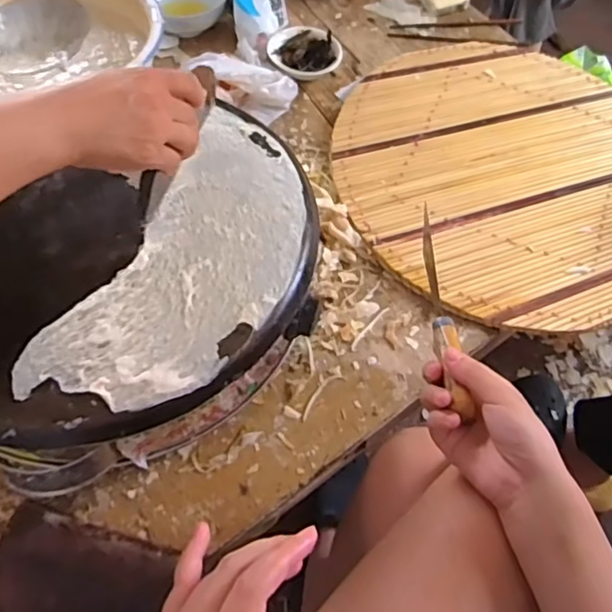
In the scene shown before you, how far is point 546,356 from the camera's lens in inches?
47.84

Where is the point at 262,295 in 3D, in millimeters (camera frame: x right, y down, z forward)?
(-36, -12, 529)

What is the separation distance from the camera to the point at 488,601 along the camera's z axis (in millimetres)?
411

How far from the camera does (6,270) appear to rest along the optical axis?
532mm

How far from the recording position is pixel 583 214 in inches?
29.88

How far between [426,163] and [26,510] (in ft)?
1.917

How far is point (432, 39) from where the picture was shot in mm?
947

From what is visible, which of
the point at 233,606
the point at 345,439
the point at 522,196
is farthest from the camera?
the point at 522,196

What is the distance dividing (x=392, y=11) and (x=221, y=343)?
0.764m

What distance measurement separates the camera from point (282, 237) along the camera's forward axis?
1.830 feet

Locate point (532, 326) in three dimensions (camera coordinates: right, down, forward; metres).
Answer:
(0.266, 0.022, 0.677)

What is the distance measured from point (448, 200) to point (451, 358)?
36.9cm

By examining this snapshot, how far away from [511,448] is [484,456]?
1.03 inches

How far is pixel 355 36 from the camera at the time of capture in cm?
95.8

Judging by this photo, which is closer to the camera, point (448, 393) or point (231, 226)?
point (448, 393)

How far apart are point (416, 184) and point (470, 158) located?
9.4 centimetres

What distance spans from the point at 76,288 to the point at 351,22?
0.710 metres

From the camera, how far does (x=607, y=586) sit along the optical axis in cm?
38.3

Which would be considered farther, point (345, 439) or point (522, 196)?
point (522, 196)

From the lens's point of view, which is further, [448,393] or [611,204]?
[611,204]

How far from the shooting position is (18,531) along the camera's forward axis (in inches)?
22.89

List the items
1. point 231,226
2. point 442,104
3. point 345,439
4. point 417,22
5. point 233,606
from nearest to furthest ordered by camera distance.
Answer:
1. point 233,606
2. point 231,226
3. point 345,439
4. point 442,104
5. point 417,22

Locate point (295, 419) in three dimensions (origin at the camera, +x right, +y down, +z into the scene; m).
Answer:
(-0.007, 0.110, 0.640)
